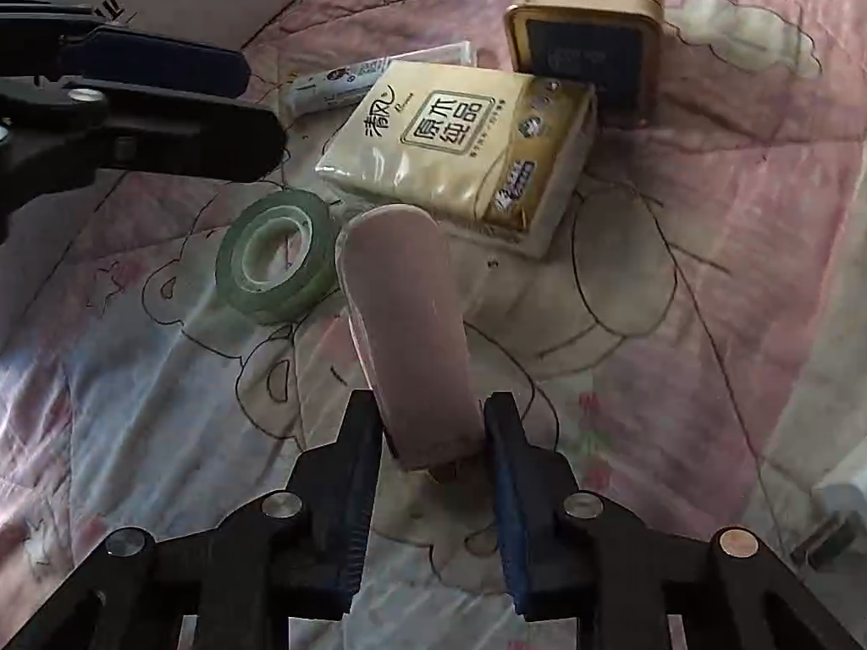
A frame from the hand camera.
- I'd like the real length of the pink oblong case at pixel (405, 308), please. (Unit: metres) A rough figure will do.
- Around 0.06 metres
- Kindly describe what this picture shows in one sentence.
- A black gripper is positioned around a pink oblong object above a patterned quilted fabric, on which a green roll of tape, a tissue pack, a white tube and a dark box with gold-coloured edges are also lying.
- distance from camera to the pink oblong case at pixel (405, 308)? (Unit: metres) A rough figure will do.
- Around 0.11 metres
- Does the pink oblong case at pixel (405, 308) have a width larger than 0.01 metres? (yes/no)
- Yes
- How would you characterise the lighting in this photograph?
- Dim and uneven
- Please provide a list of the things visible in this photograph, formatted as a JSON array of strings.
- ["pink oblong object", "green roll of tape", "tissue pack", "white tube", "dark box with gold-coloured edges", "white object at the right edge", "patterned quilted fabric", "black gripper jaws", "black mechanical parts at the upper left"]
